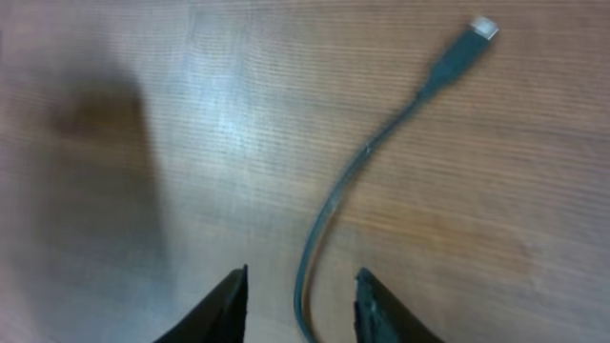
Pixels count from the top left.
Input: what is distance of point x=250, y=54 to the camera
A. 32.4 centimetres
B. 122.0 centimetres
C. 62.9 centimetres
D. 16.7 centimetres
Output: D.
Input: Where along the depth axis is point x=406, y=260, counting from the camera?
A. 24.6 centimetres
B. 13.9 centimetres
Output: B.
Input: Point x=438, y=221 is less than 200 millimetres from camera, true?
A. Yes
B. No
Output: A.
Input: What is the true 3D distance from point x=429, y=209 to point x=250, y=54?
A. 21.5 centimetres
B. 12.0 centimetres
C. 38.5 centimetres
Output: B.
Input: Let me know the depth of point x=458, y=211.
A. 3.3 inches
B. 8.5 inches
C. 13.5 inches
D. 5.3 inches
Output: D.
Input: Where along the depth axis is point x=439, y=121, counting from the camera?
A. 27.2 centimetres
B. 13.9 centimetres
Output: B.
